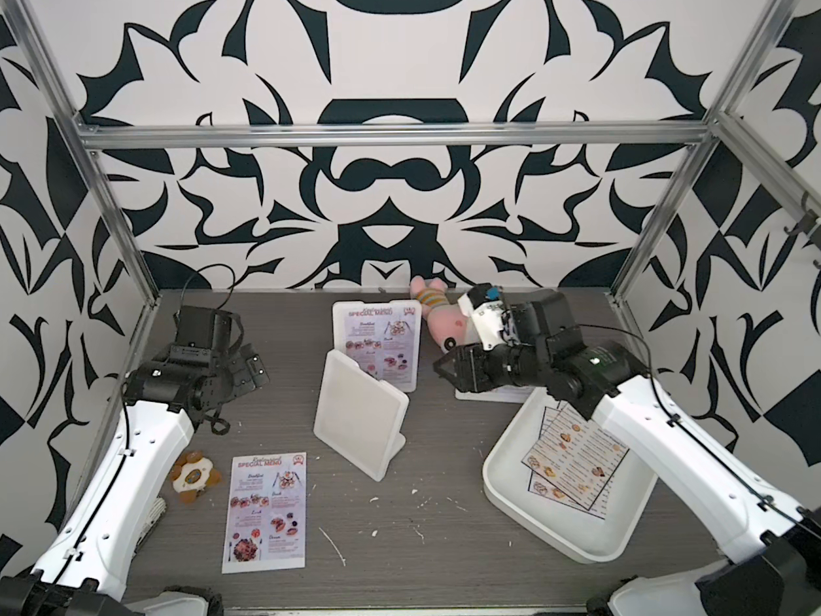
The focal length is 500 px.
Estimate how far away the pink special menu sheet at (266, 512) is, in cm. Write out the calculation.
Edges: (226, 512), (305, 512)
Physical span ~ 14.3 cm
Span in the image = 305 - 226 = 79 px
Depth = focal length * physical span / span in the image = 500 * 14.3 / 79 = 90.5 cm
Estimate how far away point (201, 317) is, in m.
0.592
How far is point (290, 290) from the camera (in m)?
1.256
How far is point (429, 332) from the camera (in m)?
1.102
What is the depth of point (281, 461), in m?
0.944
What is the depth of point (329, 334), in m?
0.950
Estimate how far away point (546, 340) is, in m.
0.575
